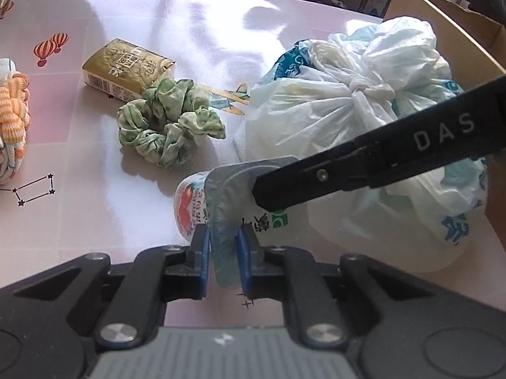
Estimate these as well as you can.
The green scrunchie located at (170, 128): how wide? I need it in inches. About 3.0 in, judging by the image.
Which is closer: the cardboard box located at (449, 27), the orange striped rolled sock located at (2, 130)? That would be the orange striped rolled sock.
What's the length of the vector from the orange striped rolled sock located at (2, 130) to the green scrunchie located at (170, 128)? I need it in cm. Around 12.9 cm.
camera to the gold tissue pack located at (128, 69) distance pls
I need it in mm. Looks like 305 mm.
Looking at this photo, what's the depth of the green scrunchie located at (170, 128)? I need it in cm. Roughly 26.1 cm.
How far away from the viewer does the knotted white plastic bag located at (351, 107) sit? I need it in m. Its depth is about 0.243 m.
